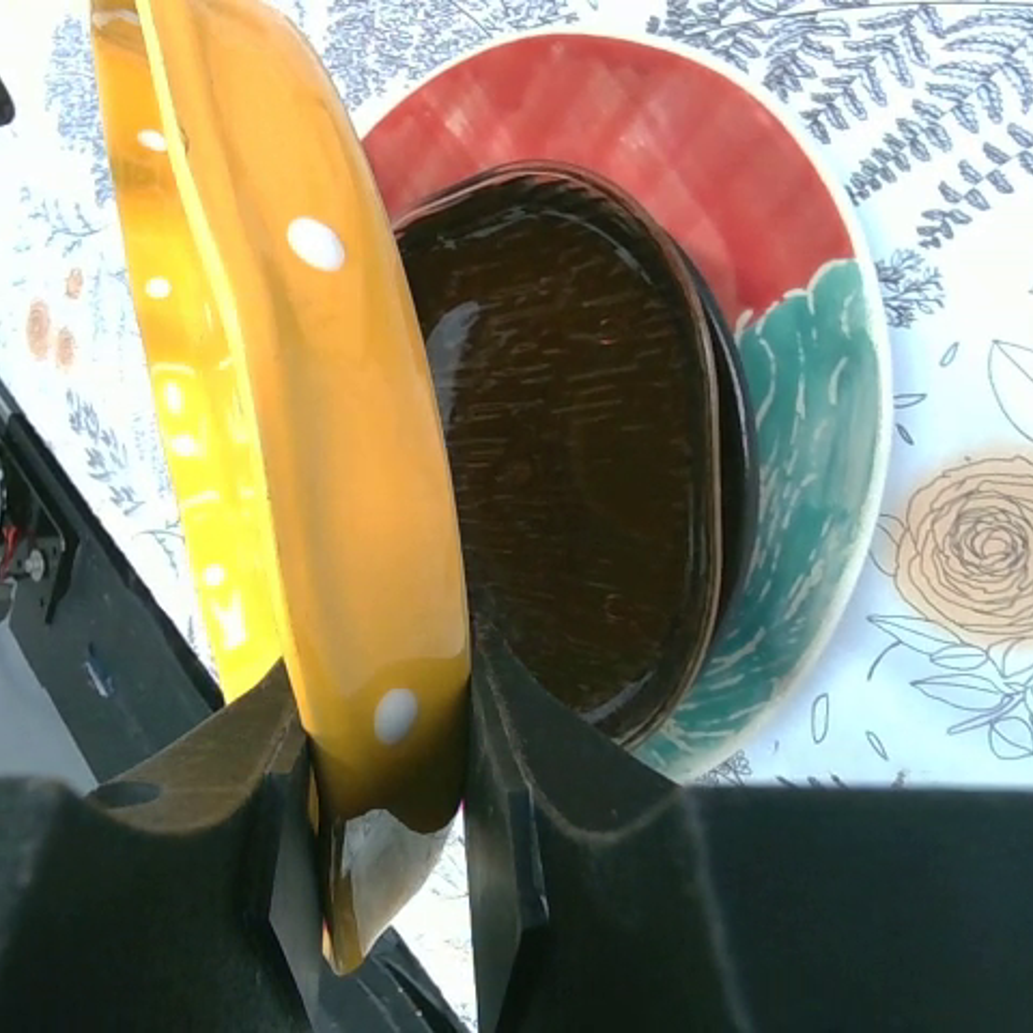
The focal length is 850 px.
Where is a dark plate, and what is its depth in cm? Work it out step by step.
Pixel: (582, 431)
Opposite edges: (538, 166), (652, 731)
Apparent span = sqrt((652 - 538)**2 + (731 - 166)**2) = 576 px
True span ~ 13.0 cm
Distance from the camera = focal length * true span / apparent span = 850 * 13.0 / 576 = 19.2 cm
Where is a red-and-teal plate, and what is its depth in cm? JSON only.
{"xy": [797, 366], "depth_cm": 19.0}
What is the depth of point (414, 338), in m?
0.105
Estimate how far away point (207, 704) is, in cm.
40.6
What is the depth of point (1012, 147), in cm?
17.7
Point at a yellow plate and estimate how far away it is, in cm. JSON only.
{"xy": [280, 366], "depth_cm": 9.0}
